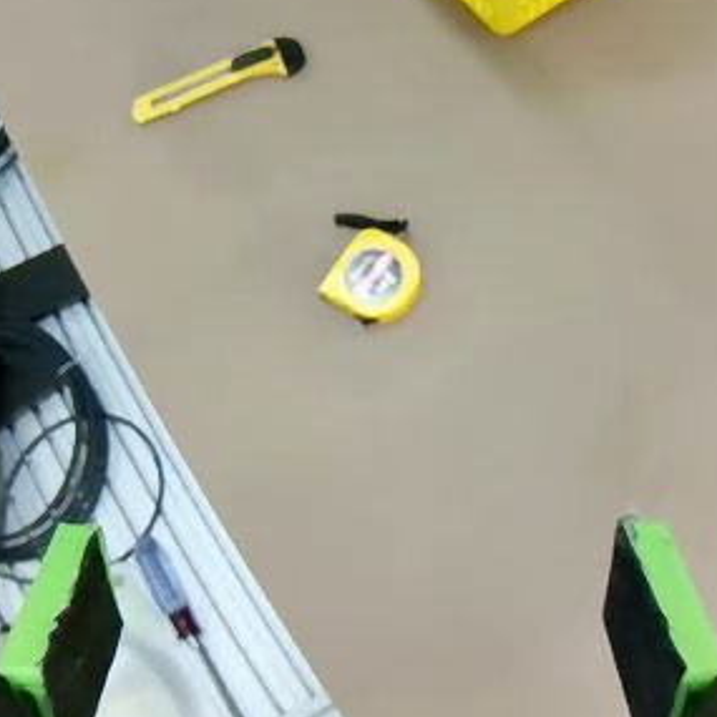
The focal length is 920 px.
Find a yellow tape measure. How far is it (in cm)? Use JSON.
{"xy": [371, 280], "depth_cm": 61.7}
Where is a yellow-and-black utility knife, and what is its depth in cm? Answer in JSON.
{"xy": [283, 56], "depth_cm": 70.5}
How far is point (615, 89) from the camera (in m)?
0.666
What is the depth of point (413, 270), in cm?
61.5
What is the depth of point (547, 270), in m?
0.624
